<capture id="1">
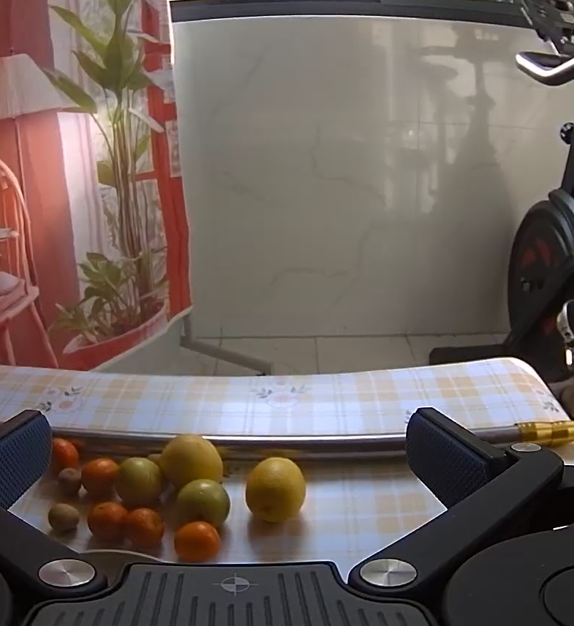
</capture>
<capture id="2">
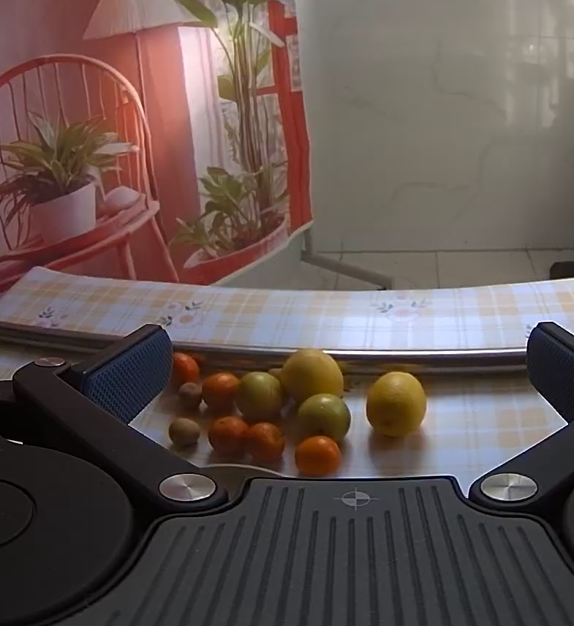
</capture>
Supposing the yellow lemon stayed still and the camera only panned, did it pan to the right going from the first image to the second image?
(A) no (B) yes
(A)
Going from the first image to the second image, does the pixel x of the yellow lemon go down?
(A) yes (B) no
(B)
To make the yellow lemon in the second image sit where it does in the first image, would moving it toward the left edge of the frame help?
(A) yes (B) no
(A)
